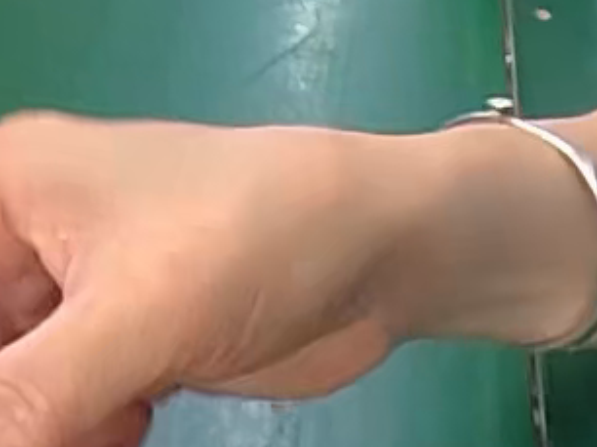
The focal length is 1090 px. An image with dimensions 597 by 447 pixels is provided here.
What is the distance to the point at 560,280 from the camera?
10.14 inches

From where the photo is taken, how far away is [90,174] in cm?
20.6

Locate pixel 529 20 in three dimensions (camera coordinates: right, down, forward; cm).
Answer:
(11.0, -9.6, 50.8)

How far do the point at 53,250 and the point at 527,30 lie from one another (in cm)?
35.1

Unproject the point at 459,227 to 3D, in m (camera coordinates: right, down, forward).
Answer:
(0.034, 0.001, 0.229)

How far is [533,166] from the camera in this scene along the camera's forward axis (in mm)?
241

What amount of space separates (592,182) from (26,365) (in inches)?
5.32

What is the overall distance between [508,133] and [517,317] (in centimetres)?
4.5

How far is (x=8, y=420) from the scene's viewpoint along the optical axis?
17.5 centimetres

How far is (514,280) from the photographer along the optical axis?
251 millimetres

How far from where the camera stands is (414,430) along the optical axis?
32.9 centimetres

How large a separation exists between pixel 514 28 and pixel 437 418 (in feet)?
0.78

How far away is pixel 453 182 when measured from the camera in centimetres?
22.1

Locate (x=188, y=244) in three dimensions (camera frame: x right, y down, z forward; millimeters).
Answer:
(-19, 3, 189)

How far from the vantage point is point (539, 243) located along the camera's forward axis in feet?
0.82

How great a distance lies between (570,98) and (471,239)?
27.7cm

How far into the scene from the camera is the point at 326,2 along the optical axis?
502 mm
